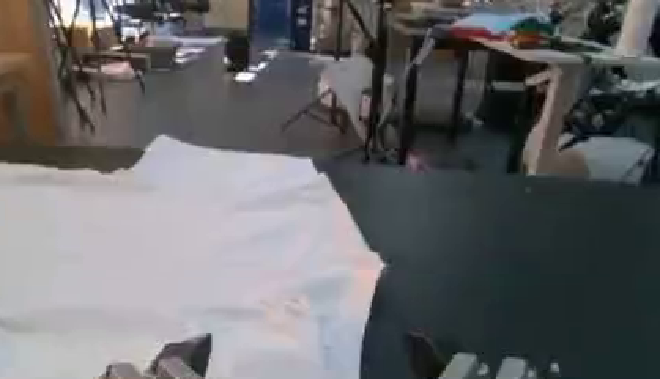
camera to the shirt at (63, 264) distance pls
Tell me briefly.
14.3 in, roughly.
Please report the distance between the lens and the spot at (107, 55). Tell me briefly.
Somewhere near 197.8 in.
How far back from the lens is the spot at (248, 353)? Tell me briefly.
Close to 11.5 in.
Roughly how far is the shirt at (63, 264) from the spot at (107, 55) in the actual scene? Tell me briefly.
206.6 in
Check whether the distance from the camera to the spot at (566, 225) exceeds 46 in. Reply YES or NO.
NO
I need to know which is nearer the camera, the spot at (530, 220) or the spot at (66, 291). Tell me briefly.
That's the spot at (66, 291).
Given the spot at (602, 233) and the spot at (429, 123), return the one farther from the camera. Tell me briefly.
That would be the spot at (429, 123).
